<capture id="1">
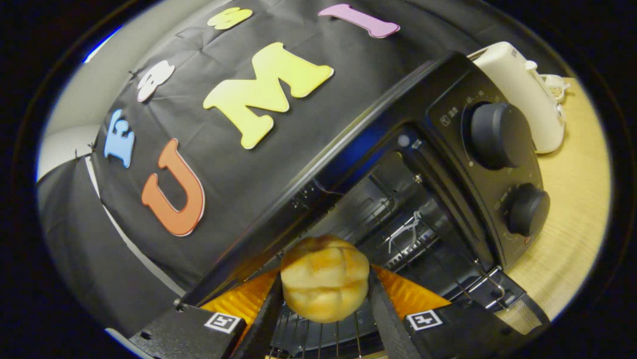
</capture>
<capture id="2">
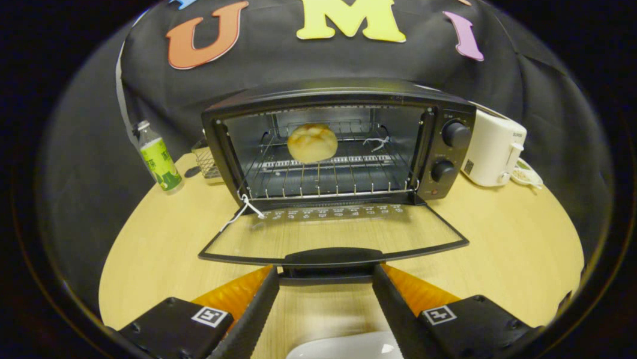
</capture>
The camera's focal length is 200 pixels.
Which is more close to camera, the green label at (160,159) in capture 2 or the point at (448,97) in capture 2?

the point at (448,97) in capture 2

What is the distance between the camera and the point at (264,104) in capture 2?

18.3 cm

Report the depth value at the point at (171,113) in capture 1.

53.9 cm

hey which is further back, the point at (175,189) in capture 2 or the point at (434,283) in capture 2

the point at (175,189) in capture 2

